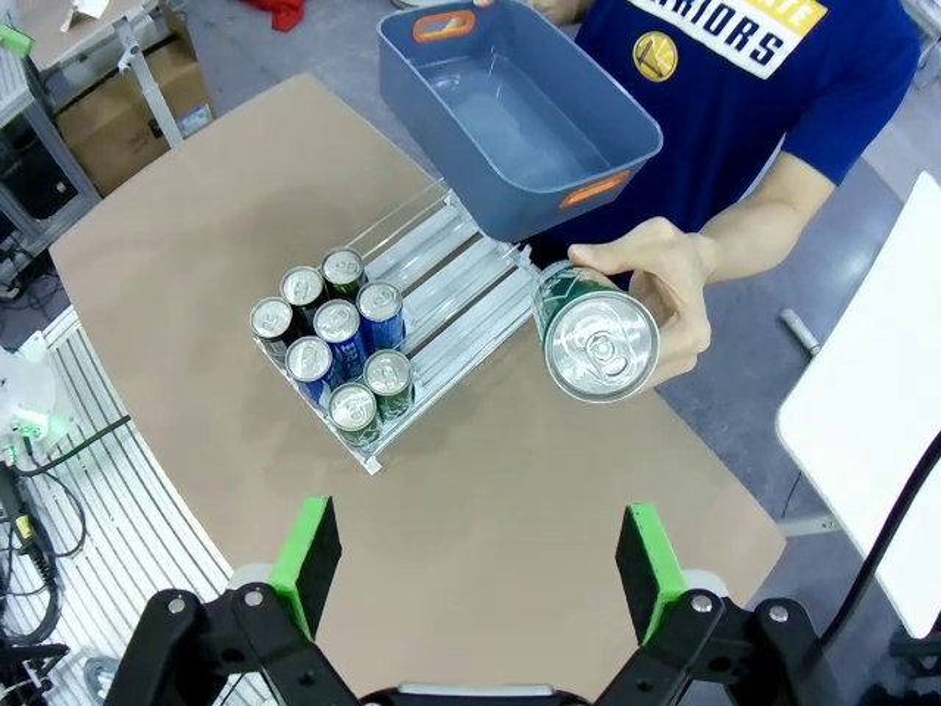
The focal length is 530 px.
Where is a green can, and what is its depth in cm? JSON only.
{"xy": [387, 375], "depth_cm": 55.8}
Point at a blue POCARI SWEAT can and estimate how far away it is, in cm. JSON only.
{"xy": [309, 364], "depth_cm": 55.3}
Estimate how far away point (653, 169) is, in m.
0.650
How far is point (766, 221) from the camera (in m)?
0.467
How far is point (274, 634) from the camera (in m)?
0.088
